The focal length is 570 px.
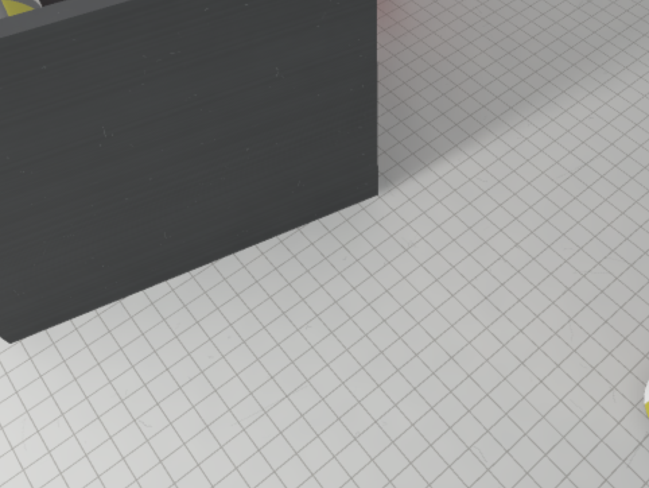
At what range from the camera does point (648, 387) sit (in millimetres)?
363

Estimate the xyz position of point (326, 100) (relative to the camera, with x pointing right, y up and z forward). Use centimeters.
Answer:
(0.2, 9.2, 37.5)

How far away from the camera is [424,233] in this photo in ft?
1.500

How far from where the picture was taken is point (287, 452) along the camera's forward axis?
37.4cm

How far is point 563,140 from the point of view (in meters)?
0.498

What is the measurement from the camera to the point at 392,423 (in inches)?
14.86

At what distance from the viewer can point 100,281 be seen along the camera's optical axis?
42.3 centimetres

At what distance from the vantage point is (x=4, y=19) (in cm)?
27.7

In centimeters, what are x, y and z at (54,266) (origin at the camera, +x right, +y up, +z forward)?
(-17.5, -1.5, 39.3)

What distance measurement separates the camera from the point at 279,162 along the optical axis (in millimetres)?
402

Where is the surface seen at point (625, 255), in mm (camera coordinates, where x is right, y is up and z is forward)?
(237, -9, 430)

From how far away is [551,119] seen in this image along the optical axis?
1.682ft
